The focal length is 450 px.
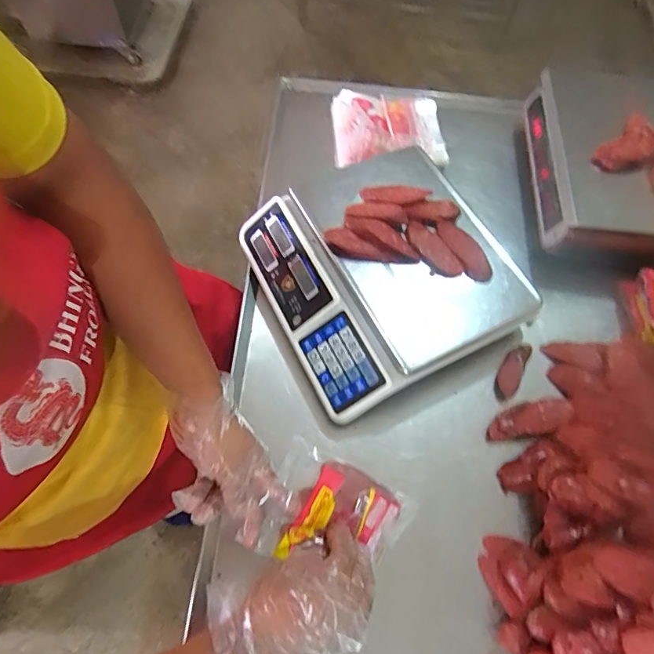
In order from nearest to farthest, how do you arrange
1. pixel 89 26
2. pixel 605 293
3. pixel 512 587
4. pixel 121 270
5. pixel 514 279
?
1. pixel 121 270
2. pixel 512 587
3. pixel 514 279
4. pixel 605 293
5. pixel 89 26

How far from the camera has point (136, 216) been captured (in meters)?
0.432

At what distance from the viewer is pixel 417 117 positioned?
808mm

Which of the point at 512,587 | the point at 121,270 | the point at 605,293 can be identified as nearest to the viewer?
the point at 121,270

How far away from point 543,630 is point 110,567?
3.759ft

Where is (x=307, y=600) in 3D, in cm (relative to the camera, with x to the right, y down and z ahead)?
(-1.8, 26.4, 44.5)

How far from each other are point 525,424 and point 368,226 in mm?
341

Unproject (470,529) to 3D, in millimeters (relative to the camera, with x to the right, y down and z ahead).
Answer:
(177, 249, 560)

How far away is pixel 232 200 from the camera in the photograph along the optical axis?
1.737 m

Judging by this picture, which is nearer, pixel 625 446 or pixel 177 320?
pixel 177 320

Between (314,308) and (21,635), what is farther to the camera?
(21,635)

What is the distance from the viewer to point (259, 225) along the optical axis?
2.160ft

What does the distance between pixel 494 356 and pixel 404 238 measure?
22.6 cm

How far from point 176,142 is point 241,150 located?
0.266 m

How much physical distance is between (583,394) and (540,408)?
2.50 inches

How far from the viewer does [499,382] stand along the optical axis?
647 mm

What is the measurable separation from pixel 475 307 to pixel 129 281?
41.5 centimetres

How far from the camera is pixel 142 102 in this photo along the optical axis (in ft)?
6.045

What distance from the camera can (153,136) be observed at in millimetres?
1802

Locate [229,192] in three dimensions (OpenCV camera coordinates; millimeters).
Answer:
(-380, -526, 1748)

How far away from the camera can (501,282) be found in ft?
1.977

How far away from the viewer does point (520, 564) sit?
0.520 metres

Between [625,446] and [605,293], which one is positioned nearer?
[625,446]
